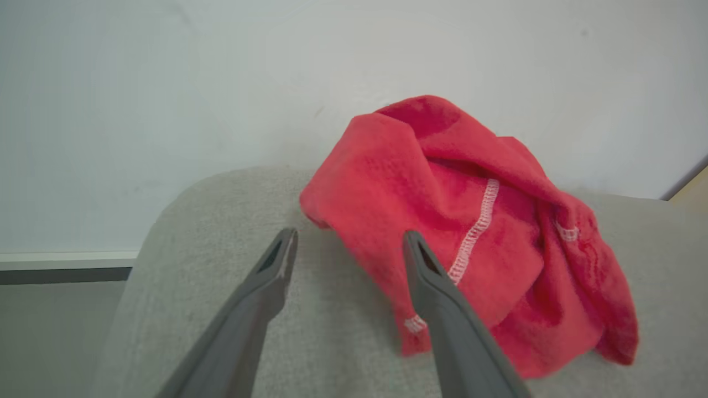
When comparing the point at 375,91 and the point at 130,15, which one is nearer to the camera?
the point at 130,15

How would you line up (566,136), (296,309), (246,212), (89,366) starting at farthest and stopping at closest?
(566,136) → (89,366) → (246,212) → (296,309)

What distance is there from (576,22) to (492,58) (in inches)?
5.05

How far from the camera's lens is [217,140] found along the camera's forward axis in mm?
350

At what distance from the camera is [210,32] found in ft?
0.893

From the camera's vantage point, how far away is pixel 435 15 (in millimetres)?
309

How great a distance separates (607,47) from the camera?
38.0 centimetres

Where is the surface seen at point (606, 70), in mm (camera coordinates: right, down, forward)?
(411, -240, 406)

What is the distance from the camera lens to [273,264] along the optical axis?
88 millimetres

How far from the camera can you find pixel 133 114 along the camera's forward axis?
305 mm

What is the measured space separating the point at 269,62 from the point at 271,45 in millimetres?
18

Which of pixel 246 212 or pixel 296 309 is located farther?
pixel 246 212

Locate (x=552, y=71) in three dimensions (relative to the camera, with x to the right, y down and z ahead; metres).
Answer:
(0.303, -0.224, 0.389)

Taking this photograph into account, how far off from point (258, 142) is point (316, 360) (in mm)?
315

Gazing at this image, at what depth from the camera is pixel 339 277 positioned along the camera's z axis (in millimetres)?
158

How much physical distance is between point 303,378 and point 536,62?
0.487 metres

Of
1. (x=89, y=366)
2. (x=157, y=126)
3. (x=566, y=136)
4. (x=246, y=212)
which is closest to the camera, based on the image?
(x=246, y=212)

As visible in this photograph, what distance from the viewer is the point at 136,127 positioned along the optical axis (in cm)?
31.5

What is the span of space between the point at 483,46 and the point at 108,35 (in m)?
0.427

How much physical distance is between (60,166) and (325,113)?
34.3 centimetres

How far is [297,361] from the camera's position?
4.87 inches

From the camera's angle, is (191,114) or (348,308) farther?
(191,114)

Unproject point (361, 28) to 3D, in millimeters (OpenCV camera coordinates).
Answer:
(11, -218, 302)
